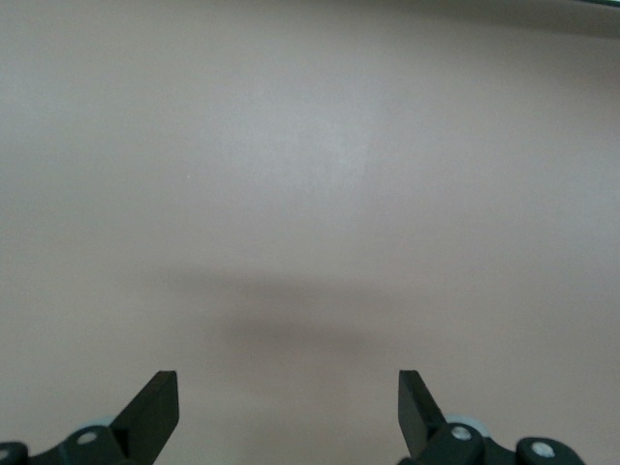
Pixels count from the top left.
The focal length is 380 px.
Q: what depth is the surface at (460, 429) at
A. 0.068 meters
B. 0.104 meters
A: B.
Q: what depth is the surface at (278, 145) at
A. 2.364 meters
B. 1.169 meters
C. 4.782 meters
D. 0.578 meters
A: D.
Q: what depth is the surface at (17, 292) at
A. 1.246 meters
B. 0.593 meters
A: B.
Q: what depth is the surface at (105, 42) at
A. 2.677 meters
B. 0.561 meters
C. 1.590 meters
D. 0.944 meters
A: B.
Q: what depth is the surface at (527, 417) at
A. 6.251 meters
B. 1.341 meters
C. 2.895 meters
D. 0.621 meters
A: D.
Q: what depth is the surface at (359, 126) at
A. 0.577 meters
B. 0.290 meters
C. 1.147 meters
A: A.
